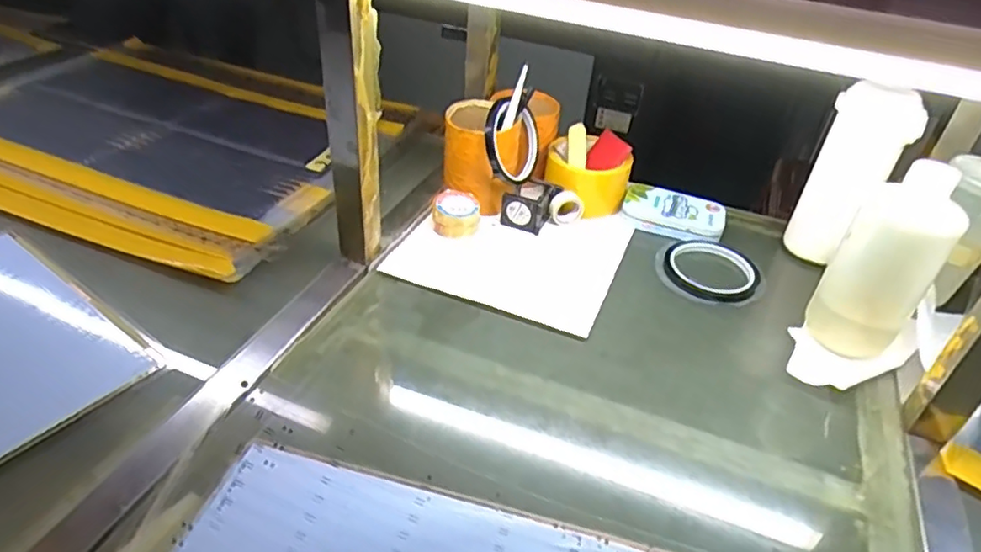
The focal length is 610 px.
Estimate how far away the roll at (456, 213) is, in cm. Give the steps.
Opposite edges: (455, 190), (456, 238)
Physical size ≈ 5.1 cm
Apparent size = √((456 - 455)² + (238 - 190)²) = 48 px
Depth = focal length × physical size / apparent size = 610 × 5.1 / 48 = 64.8 cm
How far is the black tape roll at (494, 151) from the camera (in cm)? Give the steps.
Opposite edges: (508, 97), (508, 182)
Physical size ≈ 8.8 cm
Apparent size = 182 - 97 = 85 px
Depth = focal length × physical size / apparent size = 610 × 8.8 / 85 = 63.2 cm
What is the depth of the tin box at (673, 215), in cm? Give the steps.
Opposite edges: (622, 202), (725, 228)
Physical size ≈ 11.6 cm
Apparent size = √((725 - 622)² + (228 - 202)²) = 106 px
Depth = focal length × physical size / apparent size = 610 × 11.6 / 106 = 66.8 cm
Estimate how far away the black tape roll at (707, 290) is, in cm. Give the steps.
Opposite edges: (663, 257), (760, 281)
Physical size ≈ 9.9 cm
Apparent size = √((760 - 663)² + (281 - 257)²) = 100 px
Depth = focal length × physical size / apparent size = 610 × 9.9 / 100 = 60.4 cm
